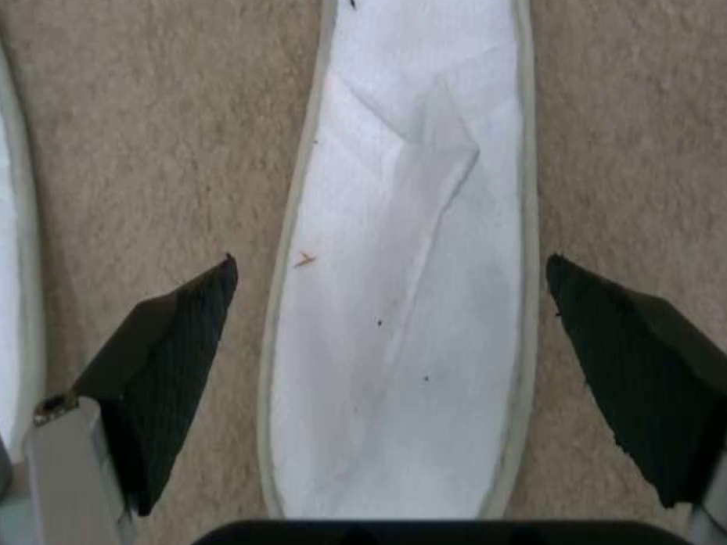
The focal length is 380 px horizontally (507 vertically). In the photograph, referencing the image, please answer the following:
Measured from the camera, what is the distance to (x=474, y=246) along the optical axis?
0.495 ft

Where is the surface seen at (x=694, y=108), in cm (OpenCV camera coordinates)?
(13.4, -5.0, 15.1)

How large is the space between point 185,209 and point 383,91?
0.110 m

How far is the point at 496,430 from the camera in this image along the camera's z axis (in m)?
0.159

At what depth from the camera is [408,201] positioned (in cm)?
14.6

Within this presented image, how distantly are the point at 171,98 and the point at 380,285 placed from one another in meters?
0.136

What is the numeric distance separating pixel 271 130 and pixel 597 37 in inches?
5.82

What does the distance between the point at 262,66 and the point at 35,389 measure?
16.3 centimetres

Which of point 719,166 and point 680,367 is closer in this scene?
point 680,367

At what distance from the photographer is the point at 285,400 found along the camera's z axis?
0.519ft

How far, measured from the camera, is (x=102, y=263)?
0.648ft

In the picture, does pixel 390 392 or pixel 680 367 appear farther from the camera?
pixel 390 392

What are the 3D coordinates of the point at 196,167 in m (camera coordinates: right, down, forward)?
(-0.085, -0.040, 0.190)

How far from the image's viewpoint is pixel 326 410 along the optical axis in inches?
6.17

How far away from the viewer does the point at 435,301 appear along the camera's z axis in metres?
0.149

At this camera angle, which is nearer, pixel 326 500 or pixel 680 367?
pixel 680 367

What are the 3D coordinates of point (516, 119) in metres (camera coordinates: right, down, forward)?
(0.065, -0.049, 0.160)

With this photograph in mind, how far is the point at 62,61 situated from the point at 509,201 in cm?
24.2

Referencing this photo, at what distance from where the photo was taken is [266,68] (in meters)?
0.185

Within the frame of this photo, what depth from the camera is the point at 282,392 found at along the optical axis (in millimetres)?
158

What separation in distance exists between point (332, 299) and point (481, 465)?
0.082 metres
